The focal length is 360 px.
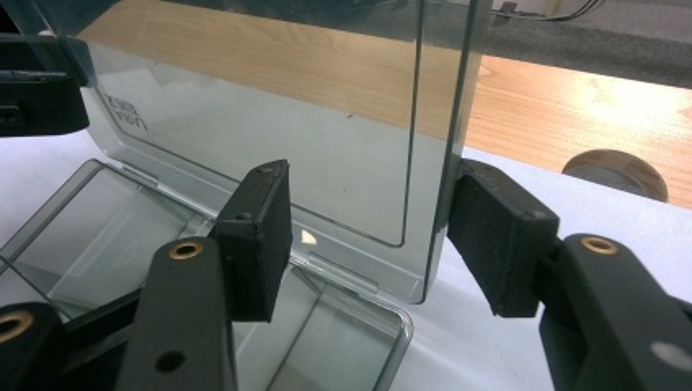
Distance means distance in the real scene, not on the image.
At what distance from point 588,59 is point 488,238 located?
4.144 ft

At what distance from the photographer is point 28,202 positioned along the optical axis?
255 mm

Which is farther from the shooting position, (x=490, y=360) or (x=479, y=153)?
(x=479, y=153)

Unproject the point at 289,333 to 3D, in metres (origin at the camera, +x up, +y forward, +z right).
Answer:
(-0.062, 0.160, -0.025)

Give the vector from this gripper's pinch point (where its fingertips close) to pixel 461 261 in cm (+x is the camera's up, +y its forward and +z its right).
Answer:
(-2.5, 5.6, 4.6)

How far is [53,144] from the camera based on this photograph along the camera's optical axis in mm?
286

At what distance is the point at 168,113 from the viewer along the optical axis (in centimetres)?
15.8

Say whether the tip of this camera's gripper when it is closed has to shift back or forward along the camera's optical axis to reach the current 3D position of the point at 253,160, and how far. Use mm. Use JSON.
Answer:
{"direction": "forward", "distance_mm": 23}

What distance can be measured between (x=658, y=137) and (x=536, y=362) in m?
0.15

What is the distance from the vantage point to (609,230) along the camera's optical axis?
16.1cm

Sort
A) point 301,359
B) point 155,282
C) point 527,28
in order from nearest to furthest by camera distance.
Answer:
point 155,282
point 301,359
point 527,28

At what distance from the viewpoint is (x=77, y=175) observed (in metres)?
0.20

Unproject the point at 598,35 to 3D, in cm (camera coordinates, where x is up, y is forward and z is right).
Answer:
(50.1, 109.7, 78.8)

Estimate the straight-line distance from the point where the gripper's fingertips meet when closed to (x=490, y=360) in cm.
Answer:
8.6

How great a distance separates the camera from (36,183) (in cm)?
26.4

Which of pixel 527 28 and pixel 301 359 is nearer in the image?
pixel 301 359

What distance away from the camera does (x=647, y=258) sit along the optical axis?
5.98 inches

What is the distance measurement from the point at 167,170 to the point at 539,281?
6.95 inches

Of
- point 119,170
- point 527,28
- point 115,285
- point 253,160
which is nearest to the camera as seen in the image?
point 253,160

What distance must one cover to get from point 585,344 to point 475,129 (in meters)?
0.18

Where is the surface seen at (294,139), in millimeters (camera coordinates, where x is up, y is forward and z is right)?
(17, 109, -16)

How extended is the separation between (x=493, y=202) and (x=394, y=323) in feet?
0.32

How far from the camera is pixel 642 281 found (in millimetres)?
63

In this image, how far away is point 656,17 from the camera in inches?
42.55

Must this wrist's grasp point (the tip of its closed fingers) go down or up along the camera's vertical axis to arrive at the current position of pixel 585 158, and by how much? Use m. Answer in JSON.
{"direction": "up", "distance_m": 0.028}

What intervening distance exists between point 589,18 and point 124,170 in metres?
1.43
